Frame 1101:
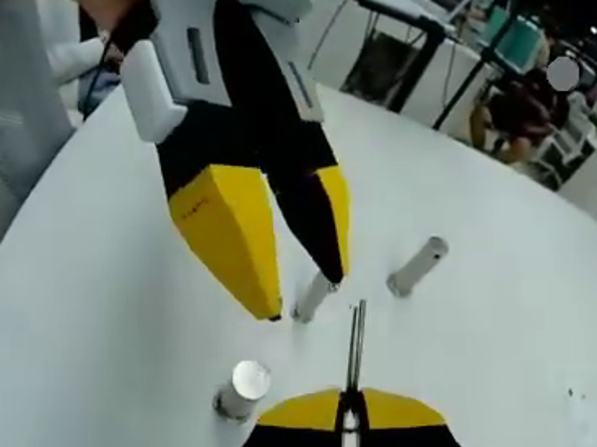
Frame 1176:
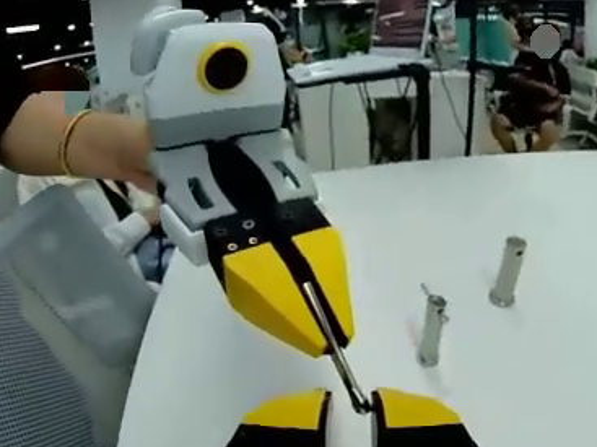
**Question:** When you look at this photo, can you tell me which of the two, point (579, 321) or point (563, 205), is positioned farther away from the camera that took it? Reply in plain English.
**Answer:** I'd go with point (563, 205).

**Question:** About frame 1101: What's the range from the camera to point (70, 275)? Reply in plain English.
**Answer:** Looks like 206 millimeters.

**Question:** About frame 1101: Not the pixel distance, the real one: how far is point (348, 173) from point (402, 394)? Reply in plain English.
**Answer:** I'd say 250 millimeters.

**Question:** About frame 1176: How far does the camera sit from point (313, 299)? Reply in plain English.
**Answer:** Depth: 119 millimeters.

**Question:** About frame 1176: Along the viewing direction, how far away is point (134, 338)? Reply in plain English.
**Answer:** Roughly 318 millimeters.

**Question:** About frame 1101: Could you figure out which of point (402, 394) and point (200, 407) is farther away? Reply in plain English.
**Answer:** Point (402, 394) is farther.

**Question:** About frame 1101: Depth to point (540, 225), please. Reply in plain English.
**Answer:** It's about 518 millimeters away.

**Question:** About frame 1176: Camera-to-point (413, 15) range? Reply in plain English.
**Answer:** The depth is 576 millimeters.

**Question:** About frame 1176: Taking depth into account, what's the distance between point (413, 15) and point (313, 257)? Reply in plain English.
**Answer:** It comes to 658 millimeters.

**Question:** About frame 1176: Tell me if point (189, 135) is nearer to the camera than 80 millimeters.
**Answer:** No

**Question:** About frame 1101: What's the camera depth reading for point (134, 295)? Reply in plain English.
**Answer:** The camera is 217 millimeters from point (134, 295).

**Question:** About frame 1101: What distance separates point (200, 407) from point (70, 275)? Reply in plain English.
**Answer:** Approximately 129 millimeters.

